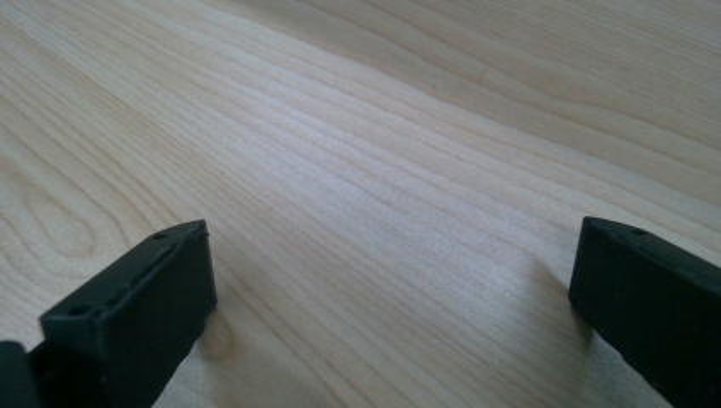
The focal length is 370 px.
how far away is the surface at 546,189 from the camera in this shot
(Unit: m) 0.114 m
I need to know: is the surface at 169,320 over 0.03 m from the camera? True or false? true
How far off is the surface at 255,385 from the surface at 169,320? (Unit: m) 0.033 m
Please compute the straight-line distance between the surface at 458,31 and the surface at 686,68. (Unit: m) 0.086 m
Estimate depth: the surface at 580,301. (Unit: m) 0.089 m
